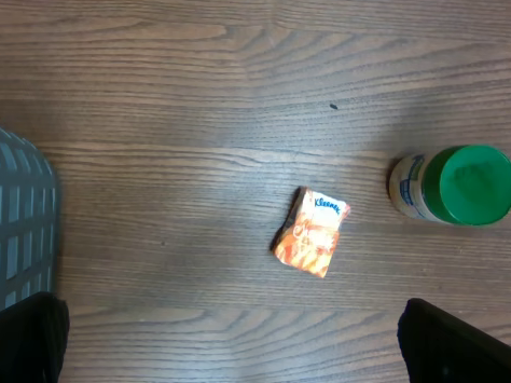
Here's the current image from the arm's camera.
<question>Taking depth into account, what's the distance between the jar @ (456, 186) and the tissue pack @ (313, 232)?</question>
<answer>12.1cm</answer>
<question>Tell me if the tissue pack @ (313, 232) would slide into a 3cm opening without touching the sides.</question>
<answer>No</answer>
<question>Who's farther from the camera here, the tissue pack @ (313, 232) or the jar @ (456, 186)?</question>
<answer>The tissue pack</answer>
